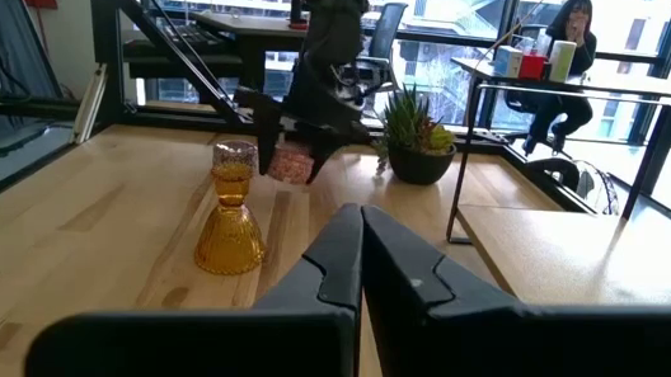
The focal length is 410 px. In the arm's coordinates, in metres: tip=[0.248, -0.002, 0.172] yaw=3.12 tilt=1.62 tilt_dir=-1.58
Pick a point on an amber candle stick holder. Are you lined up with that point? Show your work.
Amber candle stick holder: pixel (230, 250)
Going straight down, the gripper lands: below the image
Error right in the image: about -0.085 m
Error up in the image: about 0.239 m
Image right, in the arm's axes = (cos(yaw), sin(yaw)) = (cos(3.12), sin(3.12)) = (-1.000, 0.022)
Image up, in the arm's axes = (-sin(yaw), cos(yaw)) = (-0.022, -1.000)
Move = error right * image right + error up * image up = -0.085 * (-1.000, 0.022) + 0.239 * (-0.022, -1.000) = (0.080, -0.241) m
Goal = tip + move = (0.248, -0.002) + (0.080, -0.241) = (0.328, -0.243) m
Length of the move = sqrt(0.080^2 + (-0.241)^2) = 0.254 m
Lined up (within 0.02 m)? 0.254 >= 0.02, so no
